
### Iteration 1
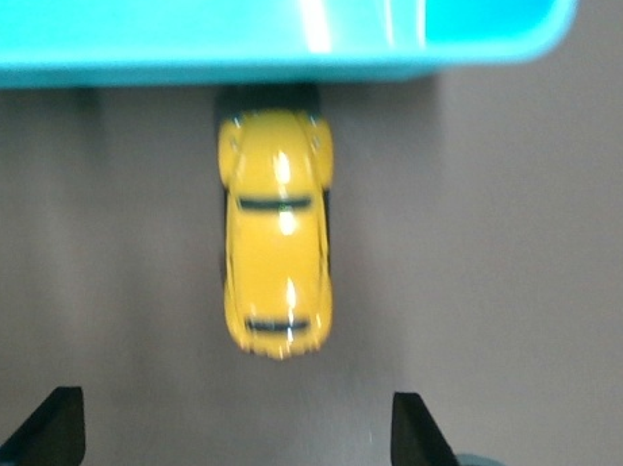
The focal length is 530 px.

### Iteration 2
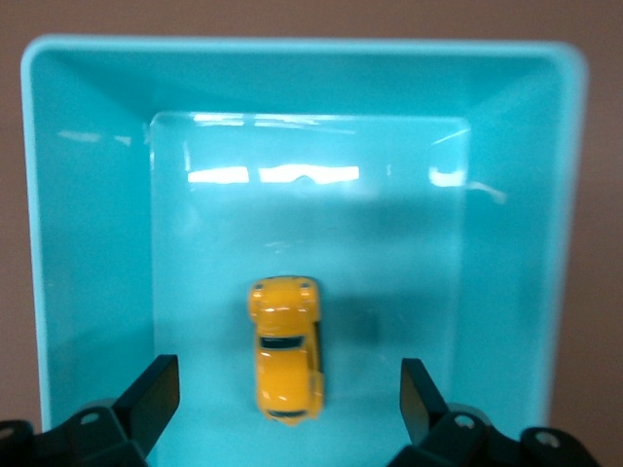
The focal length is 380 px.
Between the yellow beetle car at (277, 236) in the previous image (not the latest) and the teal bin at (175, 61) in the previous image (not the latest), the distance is 4 inches.
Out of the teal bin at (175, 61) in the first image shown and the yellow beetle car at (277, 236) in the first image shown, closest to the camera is the teal bin.
